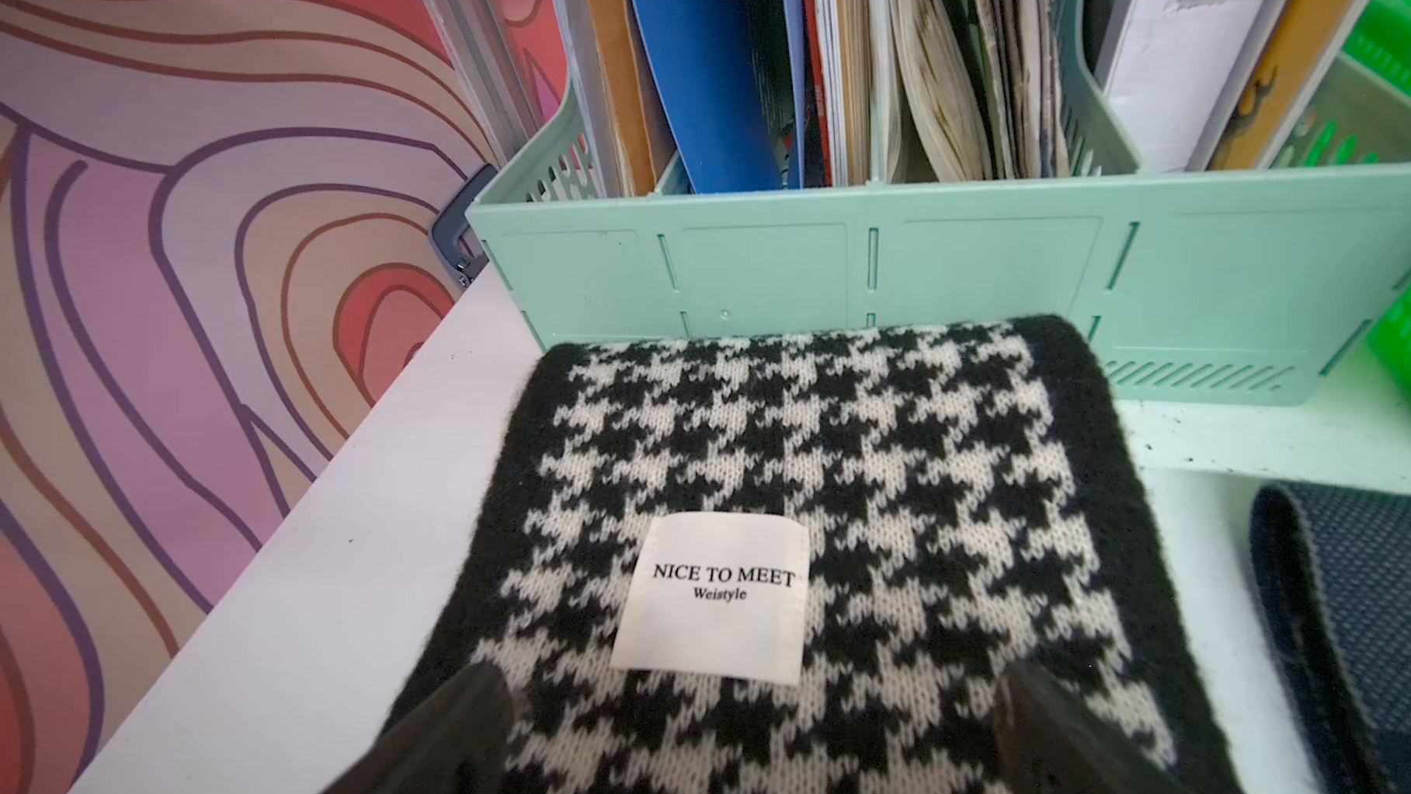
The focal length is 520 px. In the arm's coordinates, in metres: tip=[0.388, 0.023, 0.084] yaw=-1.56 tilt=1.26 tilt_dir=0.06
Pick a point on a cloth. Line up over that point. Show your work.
Cloth: at (934, 441)
Going straight down, the gripper lands at: (765, 743)
Error right in the image ≈ 0.054 m
Error up in the image ≈ 0.072 m
Image right, in the arm's axes = (cos(yaw), sin(yaw)) = (cos(-1.56), sin(-1.56)) = (0.011, -1.000)
Image up, in the arm's axes = (-sin(yaw), cos(yaw)) = (1.000, 0.011)
Move = error right × image right + error up × image up = 0.054 × (0.011, -1.000) + 0.072 × (1.000, 0.011) = (0.073, -0.053) m
New position = tip + move = (0.388, 0.023) + (0.073, -0.053) = (0.461, -0.030) m
Length of the move = √(0.073² + (-0.053)²) = 0.090 m
Already lined up (within 0.02 m)? 0.090 ≥ 0.02, so no
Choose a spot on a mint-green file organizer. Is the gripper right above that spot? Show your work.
Mint-green file organizer: at (1224, 280)
Going straight down, the gripper lands at: (765, 743)
Error right in the image ≈ 0.156 m
Error up in the image ≈ 0.116 m
Image right, in the arm's axes = (cos(yaw), sin(yaw)) = (cos(-1.56), sin(-1.56)) = (0.011, -1.000)
Image up, in the arm's axes = (-sin(yaw), cos(yaw)) = (1.000, 0.011)
Move = error right × image right + error up × image up = 0.156 × (0.011, -1.000) + 0.116 × (1.000, 0.011) = (0.118, -0.155) m
New position = tip + move = (0.388, 0.023) + (0.118, -0.155) = (0.506, -0.132) m
Length of the move = √(0.118² + (-0.155)²) = 0.195 m
Lined up (within 0.02 m)? 0.195 ≥ 0.02, so no
